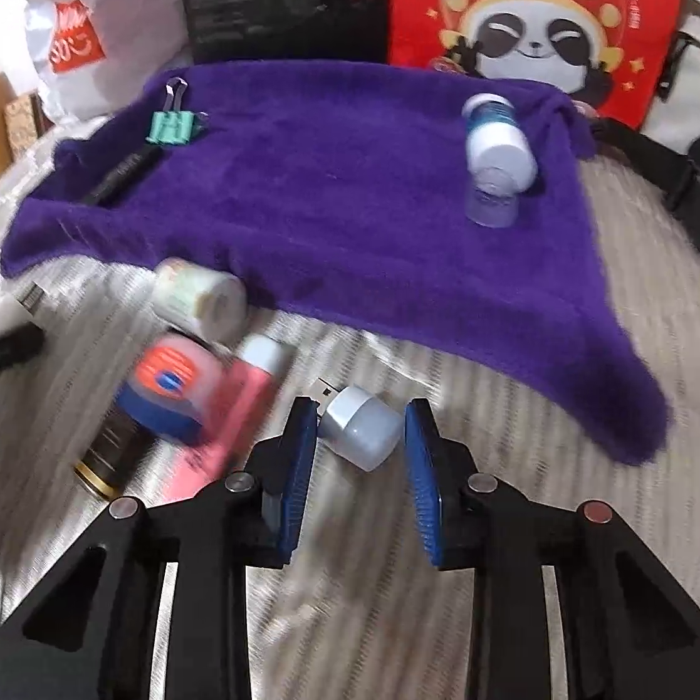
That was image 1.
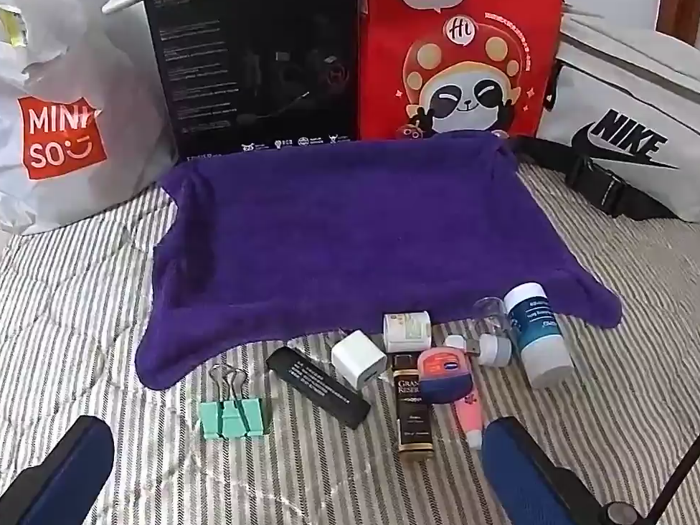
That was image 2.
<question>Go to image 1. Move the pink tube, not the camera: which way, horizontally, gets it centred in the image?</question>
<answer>right</answer>
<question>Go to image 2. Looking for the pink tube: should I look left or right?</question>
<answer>right</answer>
